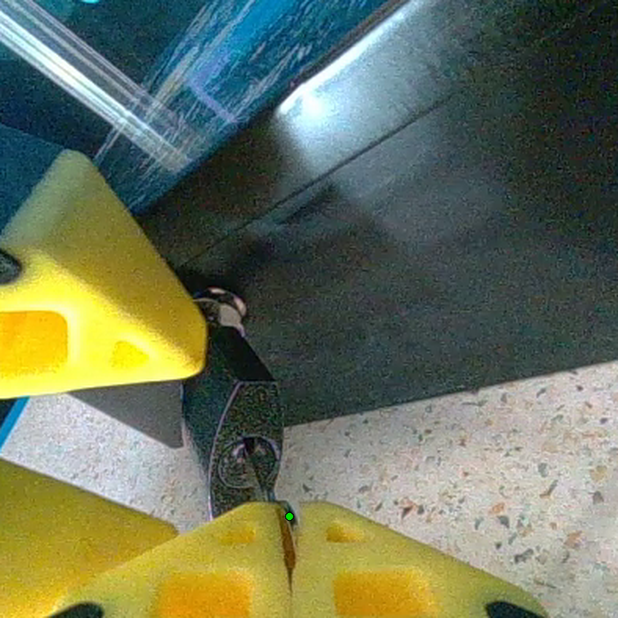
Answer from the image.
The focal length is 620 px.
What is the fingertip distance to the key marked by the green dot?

1.0 cm

